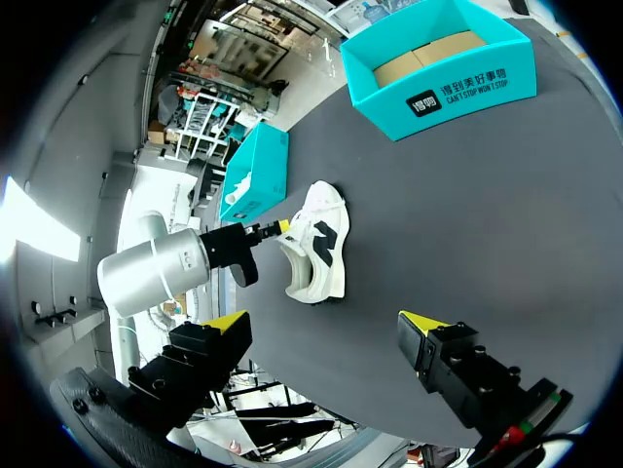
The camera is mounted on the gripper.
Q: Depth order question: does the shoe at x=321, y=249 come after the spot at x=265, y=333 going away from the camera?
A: no
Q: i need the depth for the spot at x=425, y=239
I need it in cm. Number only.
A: 32.9
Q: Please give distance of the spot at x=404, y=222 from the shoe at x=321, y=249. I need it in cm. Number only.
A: 17.7
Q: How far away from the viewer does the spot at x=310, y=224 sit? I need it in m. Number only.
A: 0.435
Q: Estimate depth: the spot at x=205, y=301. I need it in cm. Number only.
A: 160.0
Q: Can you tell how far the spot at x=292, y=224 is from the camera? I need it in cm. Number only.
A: 43.5
